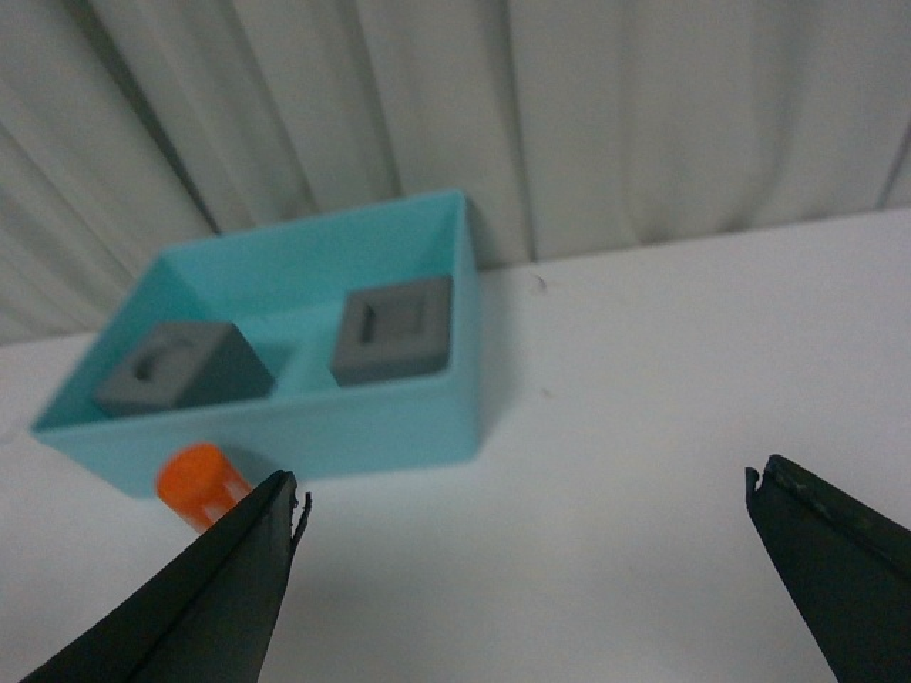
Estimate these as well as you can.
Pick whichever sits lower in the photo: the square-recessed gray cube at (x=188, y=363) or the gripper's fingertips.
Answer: The gripper's fingertips are lower in the photo.
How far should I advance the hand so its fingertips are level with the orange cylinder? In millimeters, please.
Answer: The orange cylinder: 190 mm.
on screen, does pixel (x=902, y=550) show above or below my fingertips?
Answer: In the shot, pixel (x=902, y=550) is below the fingertips.
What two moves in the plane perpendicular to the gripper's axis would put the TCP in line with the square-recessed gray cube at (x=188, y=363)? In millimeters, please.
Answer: The gripper should go 221 mm left and 164 mm down.
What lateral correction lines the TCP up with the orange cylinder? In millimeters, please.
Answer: That's 173 mm left.
